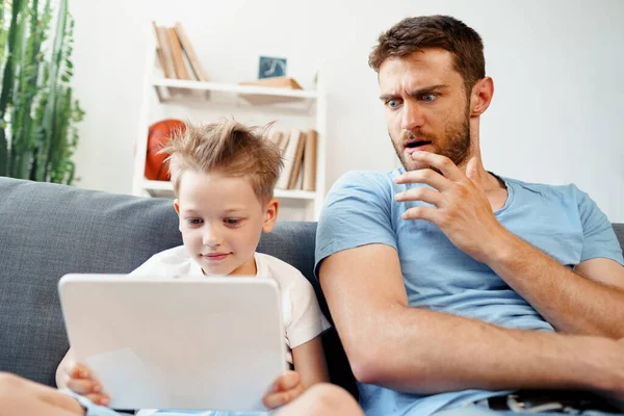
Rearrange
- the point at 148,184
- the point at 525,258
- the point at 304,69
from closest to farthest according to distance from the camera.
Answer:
1. the point at 525,258
2. the point at 148,184
3. the point at 304,69

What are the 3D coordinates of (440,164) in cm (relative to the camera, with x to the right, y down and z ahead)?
(24, -8, 110)

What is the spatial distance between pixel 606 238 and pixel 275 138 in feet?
5.70

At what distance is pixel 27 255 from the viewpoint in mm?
1133

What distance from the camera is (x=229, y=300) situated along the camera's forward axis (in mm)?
738

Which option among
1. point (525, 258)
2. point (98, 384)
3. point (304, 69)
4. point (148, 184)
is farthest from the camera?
point (304, 69)

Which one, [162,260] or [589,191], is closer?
[162,260]

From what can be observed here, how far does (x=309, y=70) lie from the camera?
312 centimetres

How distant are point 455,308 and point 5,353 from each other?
816mm

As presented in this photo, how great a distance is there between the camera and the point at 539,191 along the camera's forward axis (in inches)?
52.1

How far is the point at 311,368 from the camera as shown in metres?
1.05

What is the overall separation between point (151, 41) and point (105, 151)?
23.9 inches

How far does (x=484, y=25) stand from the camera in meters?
3.27

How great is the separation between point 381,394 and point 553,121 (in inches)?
107

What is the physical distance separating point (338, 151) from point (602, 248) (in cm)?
199

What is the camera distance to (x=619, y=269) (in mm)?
1212

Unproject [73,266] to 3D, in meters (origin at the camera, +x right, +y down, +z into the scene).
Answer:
(-0.46, 0.11, 1.14)

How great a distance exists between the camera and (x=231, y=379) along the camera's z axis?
80 centimetres

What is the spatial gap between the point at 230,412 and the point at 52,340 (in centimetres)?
38

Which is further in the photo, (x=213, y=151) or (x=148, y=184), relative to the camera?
(x=148, y=184)

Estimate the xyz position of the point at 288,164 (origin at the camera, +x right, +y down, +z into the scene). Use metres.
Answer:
(-0.11, -0.20, 2.76)

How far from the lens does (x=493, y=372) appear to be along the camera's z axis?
87 cm

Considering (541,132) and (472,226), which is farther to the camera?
(541,132)
